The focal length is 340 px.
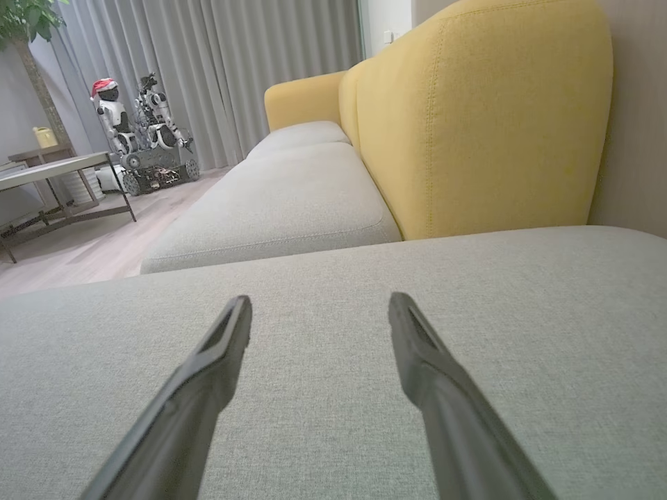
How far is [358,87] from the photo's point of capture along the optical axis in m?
1.423

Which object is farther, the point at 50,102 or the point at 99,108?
the point at 99,108

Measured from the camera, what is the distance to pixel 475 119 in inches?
21.42

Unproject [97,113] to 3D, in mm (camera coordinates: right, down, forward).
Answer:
(-2446, -1422, 3495)

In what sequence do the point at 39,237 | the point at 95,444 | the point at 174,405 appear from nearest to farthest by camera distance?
the point at 174,405
the point at 95,444
the point at 39,237

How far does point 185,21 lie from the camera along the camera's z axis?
3276mm

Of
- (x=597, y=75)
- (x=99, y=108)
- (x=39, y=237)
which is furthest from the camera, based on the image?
(x=99, y=108)

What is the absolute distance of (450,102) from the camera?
541mm

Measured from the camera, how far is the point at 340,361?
275 millimetres

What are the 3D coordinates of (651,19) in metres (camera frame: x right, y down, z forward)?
(0.437, -0.318, 0.487)

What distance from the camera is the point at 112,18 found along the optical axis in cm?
323.1

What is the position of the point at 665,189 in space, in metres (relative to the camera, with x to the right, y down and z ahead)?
(0.469, -0.085, 0.497)

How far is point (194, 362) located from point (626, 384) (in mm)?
284

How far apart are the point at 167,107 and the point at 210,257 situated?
3.135m

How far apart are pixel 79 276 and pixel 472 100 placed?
5.725 feet

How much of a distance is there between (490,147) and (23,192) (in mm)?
2979

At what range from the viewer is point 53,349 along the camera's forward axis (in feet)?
1.138

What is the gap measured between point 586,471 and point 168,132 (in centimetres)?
368.6

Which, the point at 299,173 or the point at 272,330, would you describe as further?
the point at 299,173

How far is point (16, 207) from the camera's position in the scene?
2.193m

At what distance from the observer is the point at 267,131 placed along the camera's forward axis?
369.3 centimetres

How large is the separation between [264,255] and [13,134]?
329.9 centimetres
